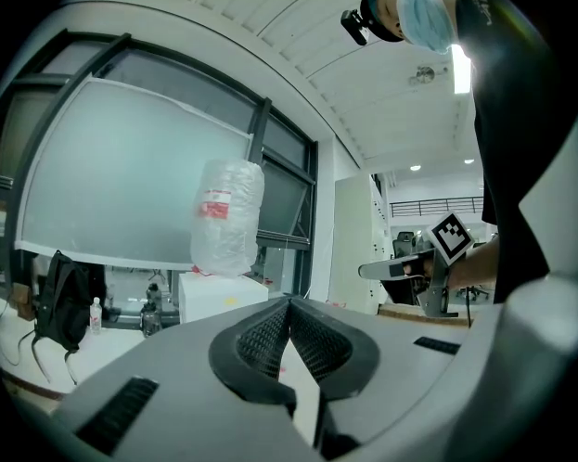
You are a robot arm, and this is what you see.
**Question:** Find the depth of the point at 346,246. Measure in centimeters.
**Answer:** Its depth is about 152 centimeters.

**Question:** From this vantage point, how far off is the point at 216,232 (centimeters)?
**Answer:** Estimated at 44 centimeters.

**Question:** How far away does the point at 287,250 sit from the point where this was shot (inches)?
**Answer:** Close to 81 inches.

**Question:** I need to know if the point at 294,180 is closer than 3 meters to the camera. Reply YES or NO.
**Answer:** YES

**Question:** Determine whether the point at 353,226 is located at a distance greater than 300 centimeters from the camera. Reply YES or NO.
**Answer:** NO

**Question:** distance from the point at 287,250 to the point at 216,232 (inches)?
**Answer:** roughly 65 inches

